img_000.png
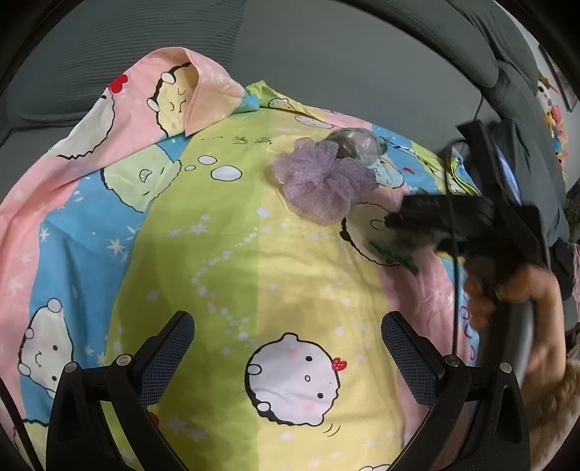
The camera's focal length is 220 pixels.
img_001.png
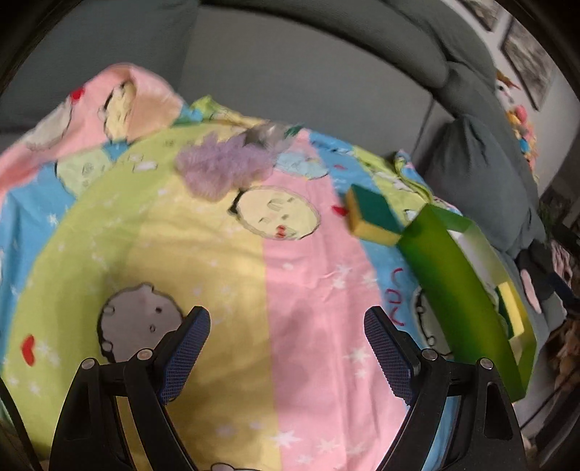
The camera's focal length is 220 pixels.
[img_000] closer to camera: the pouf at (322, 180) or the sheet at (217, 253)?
The sheet.

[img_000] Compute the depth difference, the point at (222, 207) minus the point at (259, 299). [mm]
About 45 mm.

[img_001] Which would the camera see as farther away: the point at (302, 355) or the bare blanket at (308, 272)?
The bare blanket at (308, 272).

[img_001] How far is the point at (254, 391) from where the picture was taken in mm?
About 123 mm.

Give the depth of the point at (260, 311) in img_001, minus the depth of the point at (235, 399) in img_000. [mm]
42 mm.

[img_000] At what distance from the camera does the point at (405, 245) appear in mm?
About 237 mm.

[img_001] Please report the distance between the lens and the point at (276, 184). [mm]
About 297 mm.

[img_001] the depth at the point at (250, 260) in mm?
About 197 mm.

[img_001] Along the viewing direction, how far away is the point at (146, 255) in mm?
About 163 mm.

